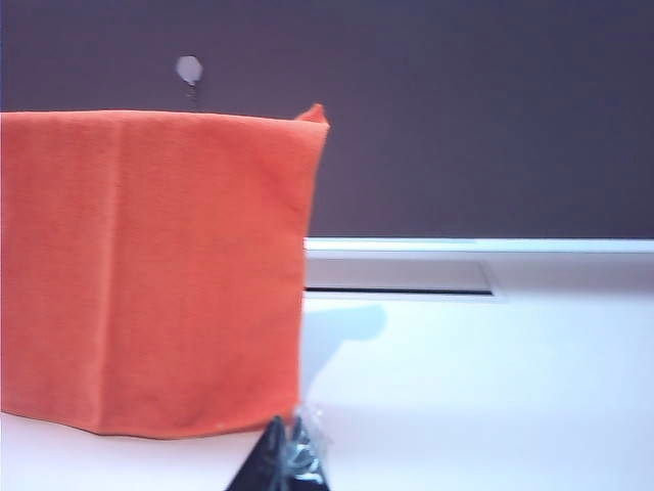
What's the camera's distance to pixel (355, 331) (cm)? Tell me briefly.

From the viewpoint of this photo, pixel (355, 331) is 47.3 cm away.

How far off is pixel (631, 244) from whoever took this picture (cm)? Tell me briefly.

Seen from the camera, pixel (631, 244) lies at a depth of 62.6 cm.

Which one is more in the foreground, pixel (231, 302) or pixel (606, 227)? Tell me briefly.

For pixel (231, 302) versus pixel (606, 227), closer to the camera is pixel (231, 302).

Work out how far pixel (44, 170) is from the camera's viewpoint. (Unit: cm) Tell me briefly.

The z-distance from the camera to pixel (44, 170) is 35.5 cm.

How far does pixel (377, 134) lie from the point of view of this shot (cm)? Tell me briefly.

The camera is separated from pixel (377, 134) by 60.0 cm.

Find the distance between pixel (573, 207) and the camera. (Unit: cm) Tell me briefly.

Pixel (573, 207) appears at a camera distance of 61.2 cm.

